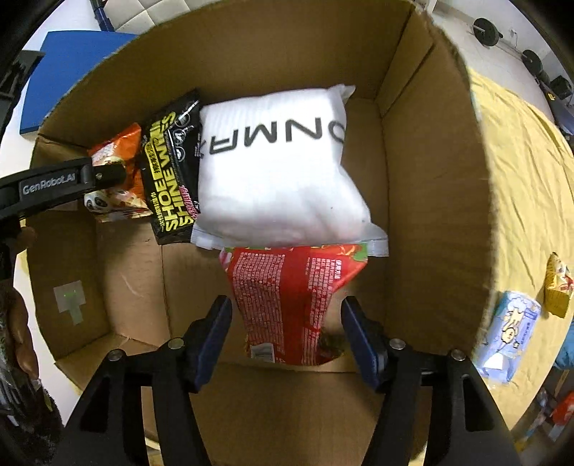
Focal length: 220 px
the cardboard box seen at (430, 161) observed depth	8.8 centimeters
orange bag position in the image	(130, 199)
